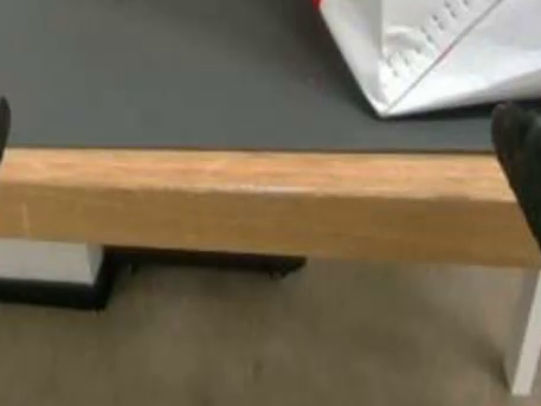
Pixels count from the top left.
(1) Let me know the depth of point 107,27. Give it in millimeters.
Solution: Depth: 295 mm.
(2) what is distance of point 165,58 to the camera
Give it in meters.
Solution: It's roughly 0.27 m from the lens.
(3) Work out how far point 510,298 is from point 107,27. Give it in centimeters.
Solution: Roughly 113 cm in a straight line.
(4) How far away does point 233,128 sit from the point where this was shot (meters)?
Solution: Depth: 0.23 m.
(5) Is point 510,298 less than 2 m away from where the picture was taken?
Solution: yes
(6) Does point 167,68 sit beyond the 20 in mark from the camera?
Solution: no
